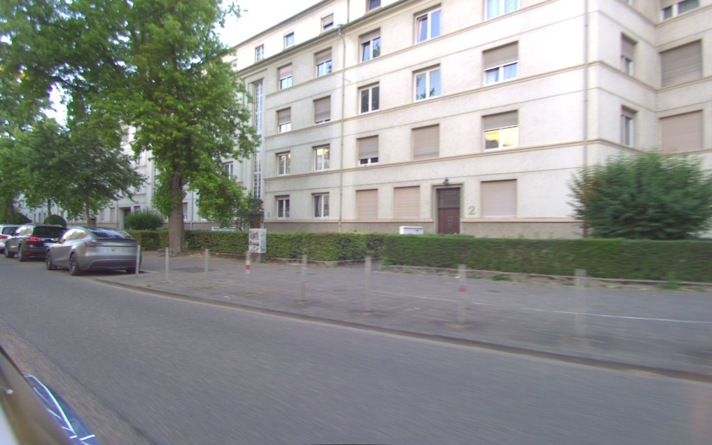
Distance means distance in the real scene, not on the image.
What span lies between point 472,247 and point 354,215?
464 inches

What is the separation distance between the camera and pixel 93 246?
11636 mm

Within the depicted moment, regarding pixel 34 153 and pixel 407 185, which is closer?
pixel 407 185

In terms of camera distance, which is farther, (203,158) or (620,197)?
(203,158)

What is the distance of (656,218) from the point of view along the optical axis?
994 centimetres

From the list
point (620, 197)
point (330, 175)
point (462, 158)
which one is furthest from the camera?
point (330, 175)

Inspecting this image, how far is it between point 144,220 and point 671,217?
109 feet

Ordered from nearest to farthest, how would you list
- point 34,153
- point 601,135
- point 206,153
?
point 601,135, point 206,153, point 34,153

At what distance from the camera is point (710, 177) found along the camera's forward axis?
386 inches

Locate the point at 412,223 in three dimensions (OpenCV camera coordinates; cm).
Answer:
(324, 11, 1930)

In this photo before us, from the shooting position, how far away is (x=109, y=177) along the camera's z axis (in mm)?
25461

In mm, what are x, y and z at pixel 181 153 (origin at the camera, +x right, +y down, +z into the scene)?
(-7595, -2984, 16681)

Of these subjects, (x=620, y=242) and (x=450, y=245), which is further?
(x=450, y=245)

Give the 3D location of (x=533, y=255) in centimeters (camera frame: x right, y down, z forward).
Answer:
(485, 87, 980)

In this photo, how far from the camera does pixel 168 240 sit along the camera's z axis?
2079 cm

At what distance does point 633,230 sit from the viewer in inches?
406

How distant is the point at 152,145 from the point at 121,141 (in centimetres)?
281

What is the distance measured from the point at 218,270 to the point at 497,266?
30.8 feet

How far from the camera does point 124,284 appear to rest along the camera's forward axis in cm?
948

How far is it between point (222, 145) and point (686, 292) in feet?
58.5

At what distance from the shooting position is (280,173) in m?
27.0

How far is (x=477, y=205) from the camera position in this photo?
678 inches

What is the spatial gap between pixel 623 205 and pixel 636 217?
2.03 feet
